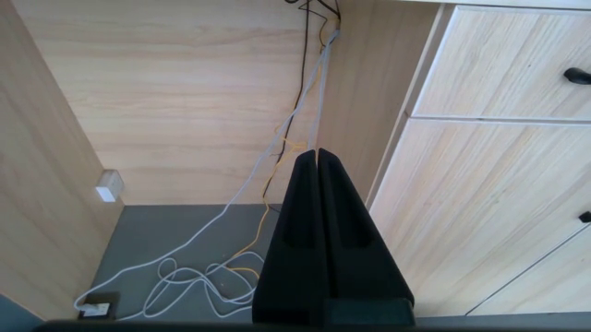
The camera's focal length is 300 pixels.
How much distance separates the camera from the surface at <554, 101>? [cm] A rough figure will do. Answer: approximately 37cm
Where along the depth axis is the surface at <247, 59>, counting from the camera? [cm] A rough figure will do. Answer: approximately 80cm
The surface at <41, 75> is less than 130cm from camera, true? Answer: yes
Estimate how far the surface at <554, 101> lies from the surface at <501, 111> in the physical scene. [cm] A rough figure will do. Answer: approximately 6cm
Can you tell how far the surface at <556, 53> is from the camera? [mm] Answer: approximately 322mm
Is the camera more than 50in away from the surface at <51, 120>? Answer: no
